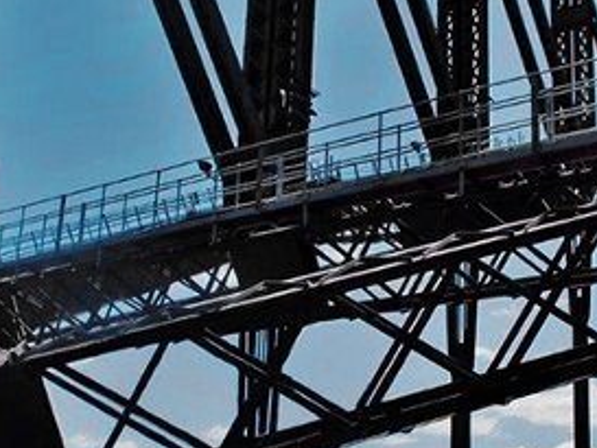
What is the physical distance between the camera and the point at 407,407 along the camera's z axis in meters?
13.5

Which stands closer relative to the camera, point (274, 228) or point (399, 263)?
point (399, 263)

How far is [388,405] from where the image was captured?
13.6 meters

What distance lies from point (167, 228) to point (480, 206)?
5.26 meters

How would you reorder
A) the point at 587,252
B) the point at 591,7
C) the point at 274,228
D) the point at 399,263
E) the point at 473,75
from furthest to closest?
the point at 591,7 > the point at 473,75 > the point at 274,228 > the point at 587,252 > the point at 399,263

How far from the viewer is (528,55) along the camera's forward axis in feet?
102

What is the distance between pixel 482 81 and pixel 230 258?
37.7ft

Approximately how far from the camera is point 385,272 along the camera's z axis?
11.9 metres

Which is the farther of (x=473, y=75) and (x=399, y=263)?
(x=473, y=75)

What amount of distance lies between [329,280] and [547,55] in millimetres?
20905

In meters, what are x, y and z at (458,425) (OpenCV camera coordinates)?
(3.79, 4.77, 23.91)

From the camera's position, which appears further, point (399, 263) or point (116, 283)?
point (116, 283)

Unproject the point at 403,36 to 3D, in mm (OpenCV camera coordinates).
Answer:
(2688, -4759, 26268)

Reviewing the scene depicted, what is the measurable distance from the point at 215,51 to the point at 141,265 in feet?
17.4

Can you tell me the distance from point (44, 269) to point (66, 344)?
5.37 meters

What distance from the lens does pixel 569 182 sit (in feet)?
51.0

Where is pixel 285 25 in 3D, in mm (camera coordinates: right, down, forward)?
(-254, -4381, 23170)

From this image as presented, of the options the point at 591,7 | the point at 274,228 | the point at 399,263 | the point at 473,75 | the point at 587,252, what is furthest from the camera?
the point at 591,7

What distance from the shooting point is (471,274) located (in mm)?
18400

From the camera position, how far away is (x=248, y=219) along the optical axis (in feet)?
56.7

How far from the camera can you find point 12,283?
1772 centimetres

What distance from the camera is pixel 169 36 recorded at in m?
21.8

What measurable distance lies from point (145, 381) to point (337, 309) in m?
2.69
